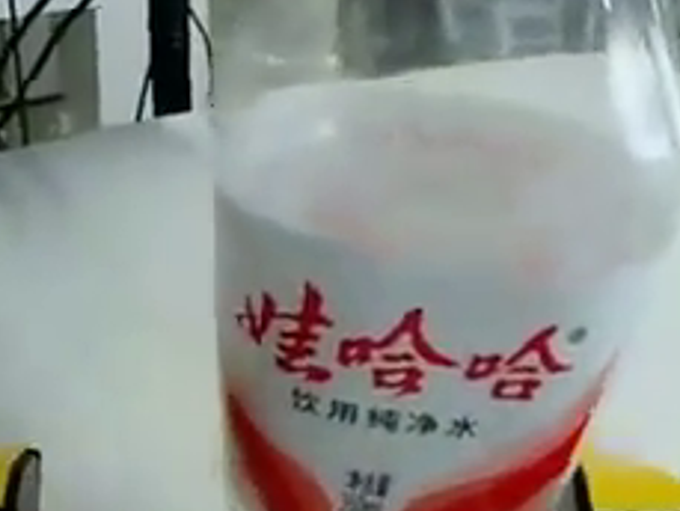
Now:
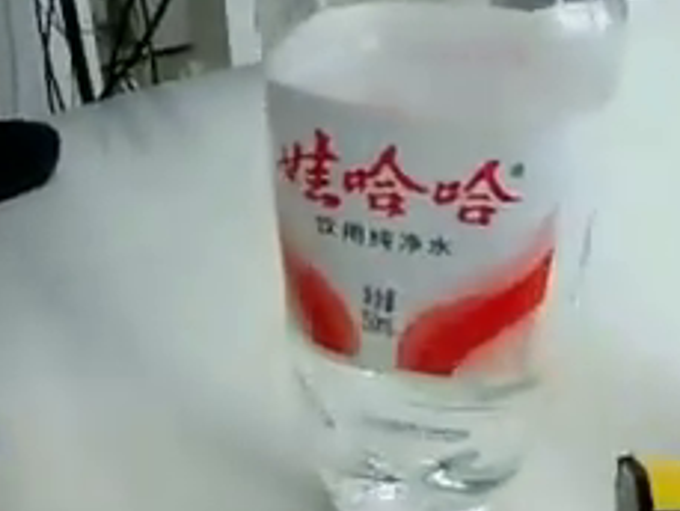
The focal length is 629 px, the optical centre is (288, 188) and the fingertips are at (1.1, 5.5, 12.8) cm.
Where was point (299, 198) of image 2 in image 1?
[267, 365]
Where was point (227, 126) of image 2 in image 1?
[108, 202]
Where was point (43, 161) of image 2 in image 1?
out of view
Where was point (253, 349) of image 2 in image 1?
[165, 474]
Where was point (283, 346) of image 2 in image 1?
[217, 497]
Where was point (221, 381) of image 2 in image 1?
[129, 506]
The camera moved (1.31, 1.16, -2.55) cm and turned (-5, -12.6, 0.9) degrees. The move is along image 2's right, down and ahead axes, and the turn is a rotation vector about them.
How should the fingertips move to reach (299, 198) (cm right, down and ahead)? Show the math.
Match in image 1: (267, 365)
Lens distortion: small
With the camera's turn undone = (267, 365) rotated by (5, 12.6, -0.9) degrees = (408, 309)
Shift in y = 309 - 198 = 111 px
Pixels from centre = 309 - 188 = 121 px
Depth = (focal length * move down - pixels from centre * move ahead) / shift = (629 * 1.16 - 121 * (-2.55)) / 111 = (729.64 - (-308.55)) / 111 = 1038.19 / 111 = 9.4 cm
Right of the camera = (x - centre x) * depth / focal length = (299 - 288) * 9.4 / 629 = 0.2 cm
Down from the camera = (y - centre y) * depth / focal length = (198 - 188) * 9.4 / 629 = 0.1 cm
Offset = (right, down, depth) - fingertips = (0.2, 0.1, 9.4) - (1.1, 5.5, 12.8) = (-0.9, -5.4, -3.4) cm
Would closing now pinch that exact spot? no
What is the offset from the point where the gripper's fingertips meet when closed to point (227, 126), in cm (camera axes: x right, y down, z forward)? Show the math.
Match in image 1: (108, 202)
Lens distortion: too large to triangulate
Depth ≈ 34.6 cm
Right of the camera = (x - centre x) * depth / focal length = (227 - 288) * 34.6 / 629 = -3.4 cm
Down from the camera = (y - centre y) * depth / focal length = (126 - 188) * 34.6 / 629 = -3.4 cm
Offset = (right, down, depth) - fingertips = (-3.4, -3.4, 34.6) - (1.1, 5.5, 12.8) = (-4.5, -8.9, 21.8) cm
Would closing now pinch that exact spot? no
